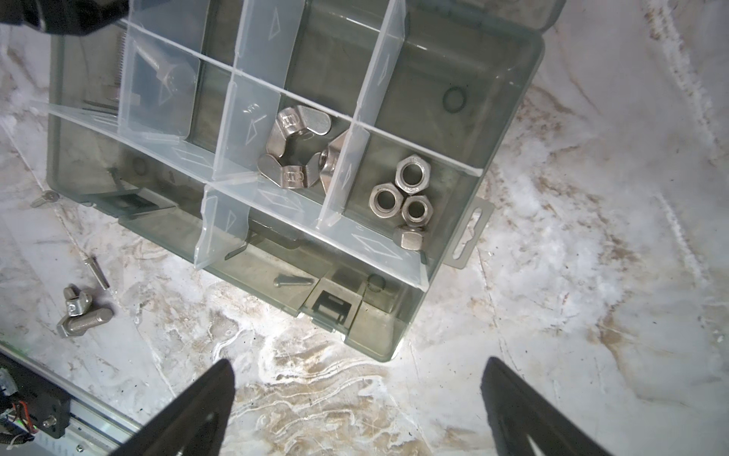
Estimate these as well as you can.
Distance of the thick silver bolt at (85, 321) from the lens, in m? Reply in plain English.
From the lens, the thick silver bolt at (85, 321) is about 0.276 meters away.
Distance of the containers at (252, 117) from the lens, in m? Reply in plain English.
From the lens, the containers at (252, 117) is about 0.173 meters away.
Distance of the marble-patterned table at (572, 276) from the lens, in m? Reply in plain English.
From the lens, the marble-patterned table at (572, 276) is about 0.186 meters away.
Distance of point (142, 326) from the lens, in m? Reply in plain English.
From the lens, point (142, 326) is about 0.282 meters away.
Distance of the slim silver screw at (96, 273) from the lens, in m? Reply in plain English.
From the lens, the slim silver screw at (96, 273) is about 0.274 meters away.
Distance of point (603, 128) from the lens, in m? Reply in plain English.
From the lens, point (603, 128) is about 0.165 meters away.
